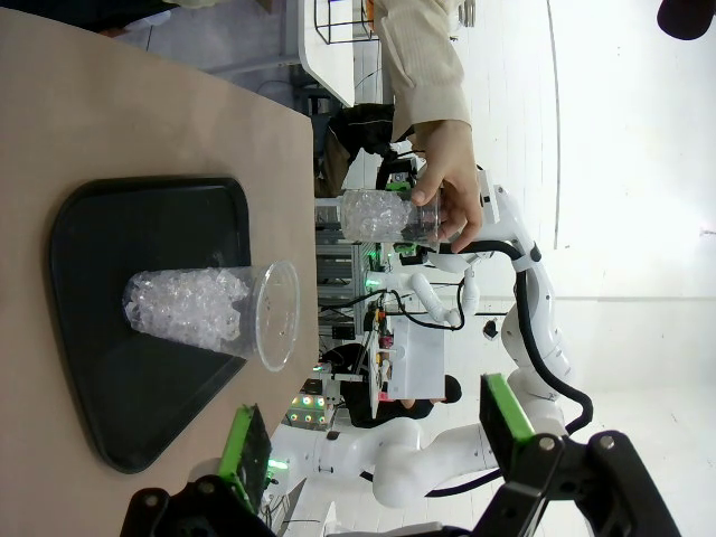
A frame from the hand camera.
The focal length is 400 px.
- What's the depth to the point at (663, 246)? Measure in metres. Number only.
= 3.689
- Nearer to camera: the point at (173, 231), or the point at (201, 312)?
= point at (201, 312)
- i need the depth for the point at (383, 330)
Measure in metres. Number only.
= 2.904
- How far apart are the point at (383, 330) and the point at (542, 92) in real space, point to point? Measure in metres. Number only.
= 2.889
